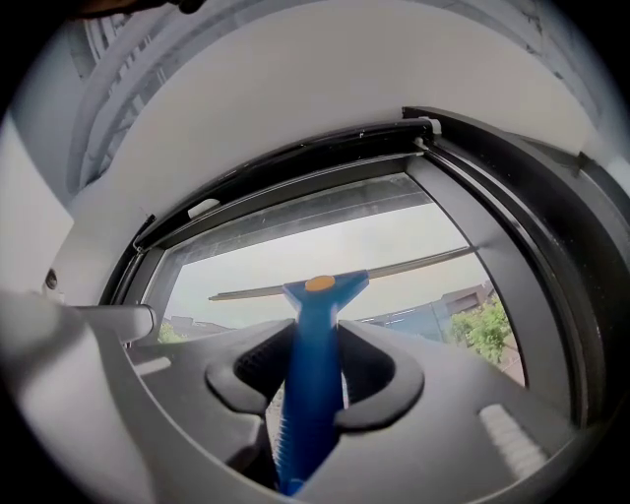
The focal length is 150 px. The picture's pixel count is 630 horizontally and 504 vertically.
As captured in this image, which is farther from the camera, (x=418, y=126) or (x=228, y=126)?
(x=228, y=126)

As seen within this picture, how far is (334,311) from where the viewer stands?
0.101 metres

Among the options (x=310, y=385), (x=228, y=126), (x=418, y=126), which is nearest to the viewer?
(x=310, y=385)

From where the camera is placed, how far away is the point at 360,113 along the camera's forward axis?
0.810ft

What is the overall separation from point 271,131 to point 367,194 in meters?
0.252

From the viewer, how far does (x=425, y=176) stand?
19.7 centimetres

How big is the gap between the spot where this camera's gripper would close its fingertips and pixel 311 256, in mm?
106

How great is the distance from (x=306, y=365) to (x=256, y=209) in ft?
1.037

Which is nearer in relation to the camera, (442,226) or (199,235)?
(442,226)

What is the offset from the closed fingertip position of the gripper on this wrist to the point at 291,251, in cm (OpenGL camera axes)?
(-3.2, 5.0, -11.2)

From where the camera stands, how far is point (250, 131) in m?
0.263

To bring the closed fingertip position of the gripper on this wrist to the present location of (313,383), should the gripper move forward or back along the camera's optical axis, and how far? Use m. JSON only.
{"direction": "back", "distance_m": 0.040}

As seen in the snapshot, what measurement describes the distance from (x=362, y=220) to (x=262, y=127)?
0.972 feet

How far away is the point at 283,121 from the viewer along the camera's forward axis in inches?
10.09

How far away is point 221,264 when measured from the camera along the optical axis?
0.829ft

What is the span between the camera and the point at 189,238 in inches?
14.29

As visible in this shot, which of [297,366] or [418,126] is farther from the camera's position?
[418,126]

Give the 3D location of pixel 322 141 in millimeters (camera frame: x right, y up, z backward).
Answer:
(6, 154, -184)

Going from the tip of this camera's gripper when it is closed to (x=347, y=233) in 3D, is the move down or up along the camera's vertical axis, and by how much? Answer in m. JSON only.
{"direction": "up", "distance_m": 0.076}

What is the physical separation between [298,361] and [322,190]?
286 mm

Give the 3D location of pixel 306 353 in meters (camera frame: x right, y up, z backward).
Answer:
(-0.007, -0.065, -0.080)

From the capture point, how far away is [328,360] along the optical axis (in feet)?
0.251

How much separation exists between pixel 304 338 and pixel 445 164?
25.9cm

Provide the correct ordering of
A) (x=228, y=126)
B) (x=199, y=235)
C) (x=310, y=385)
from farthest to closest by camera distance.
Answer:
(x=199, y=235), (x=228, y=126), (x=310, y=385)

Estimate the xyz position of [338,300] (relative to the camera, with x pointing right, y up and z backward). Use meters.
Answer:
(0.015, -0.038, -0.106)

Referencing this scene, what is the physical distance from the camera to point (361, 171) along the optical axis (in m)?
0.254
